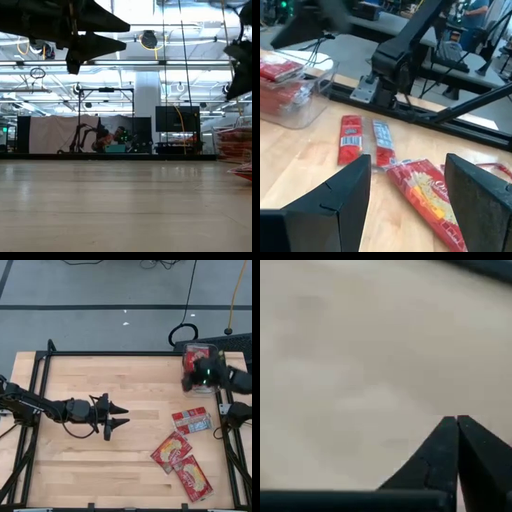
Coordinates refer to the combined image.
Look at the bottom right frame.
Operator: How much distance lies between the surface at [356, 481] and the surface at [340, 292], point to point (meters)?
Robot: I'd say 0.224 m.
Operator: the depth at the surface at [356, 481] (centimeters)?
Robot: 26.9 cm.
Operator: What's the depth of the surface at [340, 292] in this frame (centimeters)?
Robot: I'd say 37.5 cm.
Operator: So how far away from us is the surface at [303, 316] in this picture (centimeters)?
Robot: Depth: 37.7 cm.
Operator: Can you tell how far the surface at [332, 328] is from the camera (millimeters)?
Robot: Depth: 353 mm.
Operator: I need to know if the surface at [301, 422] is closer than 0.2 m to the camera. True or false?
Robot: false
